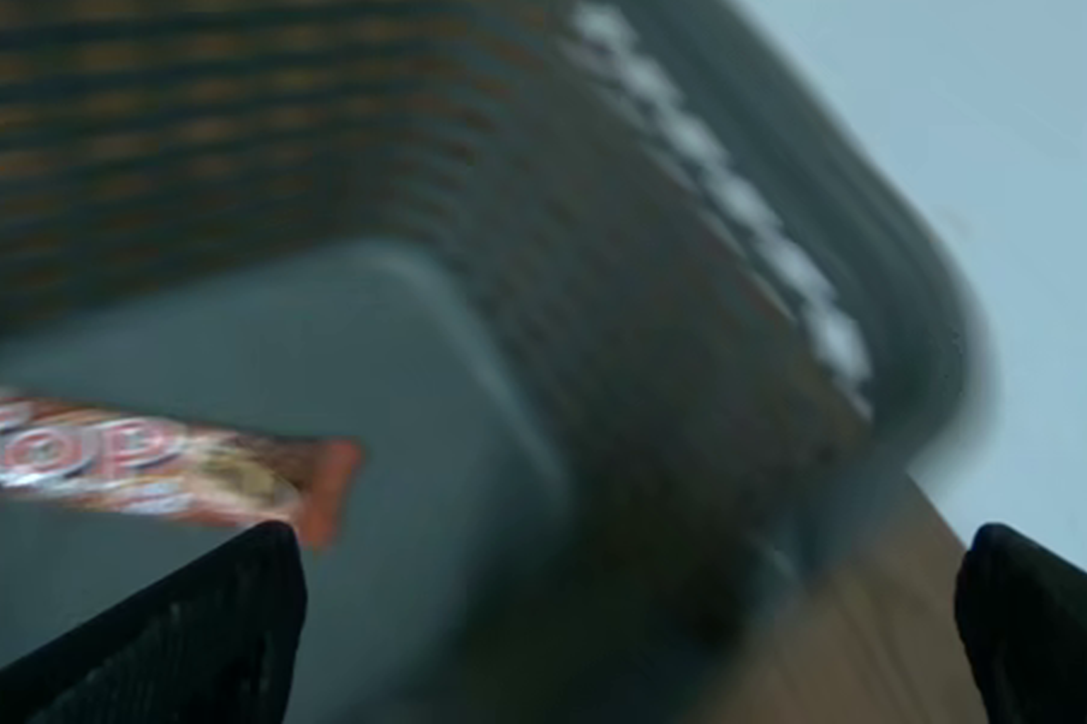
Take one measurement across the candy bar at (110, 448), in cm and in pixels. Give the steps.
True size ≈ 4.3 cm
Opposite edges: (104, 509), (115, 411)
Apparent size = √((115 - 104)² + (509 - 411)²) = 99 px
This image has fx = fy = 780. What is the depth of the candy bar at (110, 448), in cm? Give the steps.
Depth = focal length · true size / apparent size = 780 · 4.3 / 99 = 33.9 cm
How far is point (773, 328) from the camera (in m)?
0.317
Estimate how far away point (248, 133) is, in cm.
34.5
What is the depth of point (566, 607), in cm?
40.4
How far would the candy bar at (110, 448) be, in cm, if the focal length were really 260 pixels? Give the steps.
Depth = focal length · true size / apparent size = 260 · 4.3 / 99 = 11.3 cm
